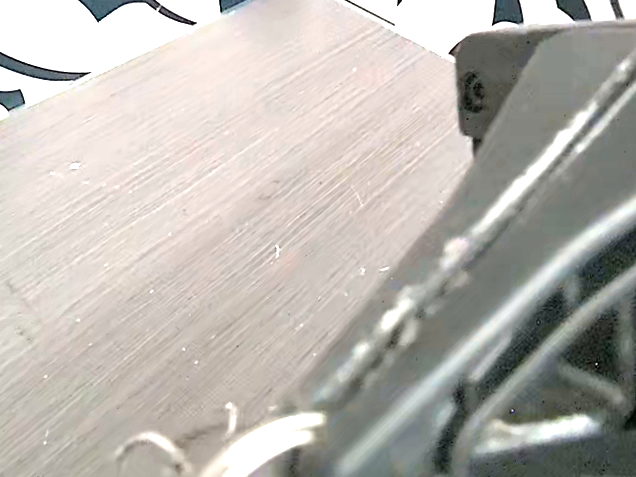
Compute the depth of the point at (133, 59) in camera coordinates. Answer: Around 72.0 centimeters.
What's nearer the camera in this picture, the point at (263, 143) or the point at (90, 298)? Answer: The point at (90, 298).
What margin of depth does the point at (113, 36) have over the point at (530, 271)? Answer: Around 66.1 centimeters.
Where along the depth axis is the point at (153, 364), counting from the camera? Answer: Around 46.6 centimeters.
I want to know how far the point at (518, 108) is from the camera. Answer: Around 8.8 centimeters.
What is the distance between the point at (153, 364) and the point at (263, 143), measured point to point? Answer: Around 24.0 centimeters.
